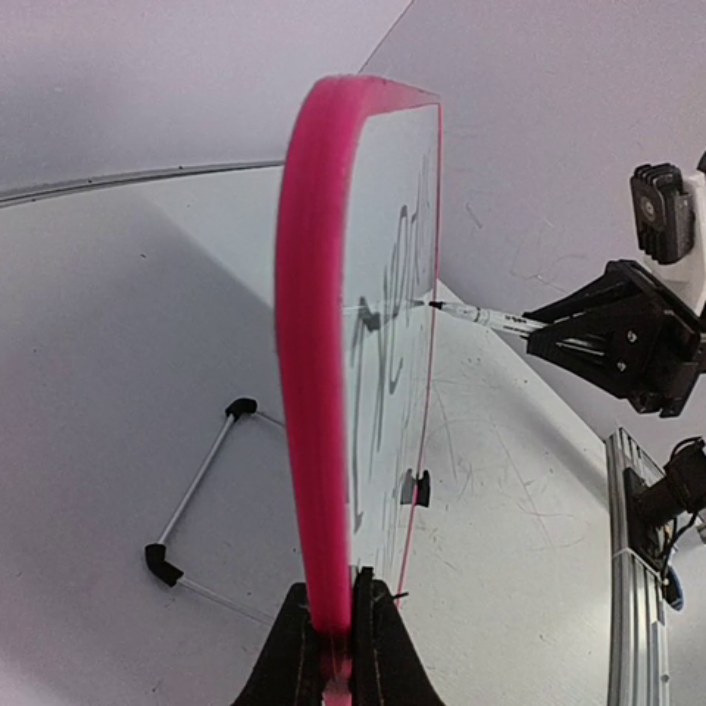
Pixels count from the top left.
How far would the fingers have to move in a straight line to touch the board at [327, 302]?
Answer: 74 millimetres
Tell me how much farther the gripper must advance to line up with the marker at [522, 327].
Answer: 189 millimetres
Sideways adjustment for the marker at [522, 327]?
Answer: 102 millimetres right
